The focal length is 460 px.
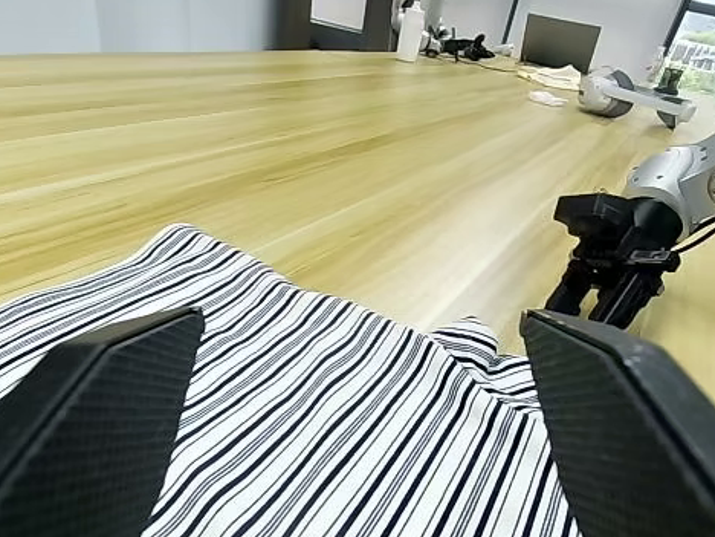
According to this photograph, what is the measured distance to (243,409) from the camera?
24.9 cm

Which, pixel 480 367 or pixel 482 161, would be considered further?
pixel 482 161

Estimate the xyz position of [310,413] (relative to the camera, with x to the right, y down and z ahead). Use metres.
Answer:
(-0.026, 0.081, 0.252)

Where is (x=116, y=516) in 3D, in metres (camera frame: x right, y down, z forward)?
(-0.036, 0.037, 0.068)

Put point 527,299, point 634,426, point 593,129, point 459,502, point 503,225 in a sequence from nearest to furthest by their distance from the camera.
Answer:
point 634,426 → point 459,502 → point 527,299 → point 503,225 → point 593,129

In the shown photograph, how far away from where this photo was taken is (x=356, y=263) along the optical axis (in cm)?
40.1

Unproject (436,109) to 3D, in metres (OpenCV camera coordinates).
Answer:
(0.169, -0.338, 1.005)

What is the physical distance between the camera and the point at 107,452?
0.219 feet

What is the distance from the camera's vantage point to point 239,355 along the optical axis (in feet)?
0.924

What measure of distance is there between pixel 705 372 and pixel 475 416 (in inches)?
8.45

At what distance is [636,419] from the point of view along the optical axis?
0.058 meters

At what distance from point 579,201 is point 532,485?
0.644ft

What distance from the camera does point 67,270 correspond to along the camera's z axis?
0.330 metres

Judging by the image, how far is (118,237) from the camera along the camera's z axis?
0.377m

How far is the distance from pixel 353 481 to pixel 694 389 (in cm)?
19.4

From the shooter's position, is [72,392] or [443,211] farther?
[443,211]

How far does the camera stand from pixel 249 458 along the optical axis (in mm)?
228

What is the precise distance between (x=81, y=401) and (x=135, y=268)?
0.307m

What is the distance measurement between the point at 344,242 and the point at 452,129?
54.1 centimetres

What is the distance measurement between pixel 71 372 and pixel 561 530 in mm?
235

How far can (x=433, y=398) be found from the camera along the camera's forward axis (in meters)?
0.273

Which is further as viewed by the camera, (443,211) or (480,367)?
(443,211)

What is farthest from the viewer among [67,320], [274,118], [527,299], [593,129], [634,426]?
[593,129]
